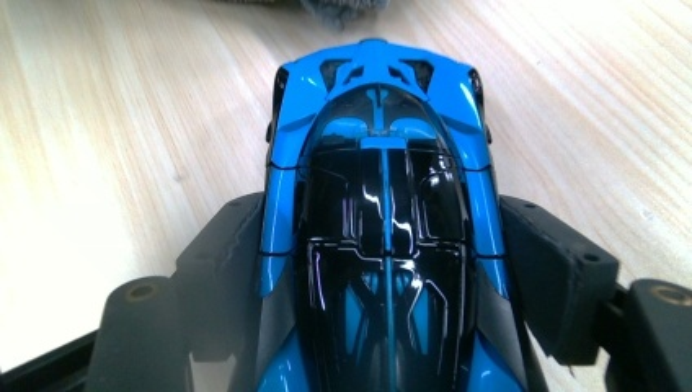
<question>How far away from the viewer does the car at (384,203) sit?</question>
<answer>Somewhere near 7.7 cm.</answer>
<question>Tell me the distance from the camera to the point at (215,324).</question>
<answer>6.5 cm from the camera.</answer>
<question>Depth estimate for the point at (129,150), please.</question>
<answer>The camera is 13.6 cm from the point at (129,150).</answer>
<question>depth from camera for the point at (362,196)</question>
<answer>About 7.8 cm from the camera.</answer>
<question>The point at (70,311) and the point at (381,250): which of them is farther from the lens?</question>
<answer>The point at (70,311).</answer>
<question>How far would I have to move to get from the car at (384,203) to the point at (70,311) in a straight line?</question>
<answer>My estimate is 11.1 cm.</answer>
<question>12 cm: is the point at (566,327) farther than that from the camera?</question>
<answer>Nope.</answer>
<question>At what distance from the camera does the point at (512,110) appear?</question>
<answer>13.6 cm from the camera.</answer>
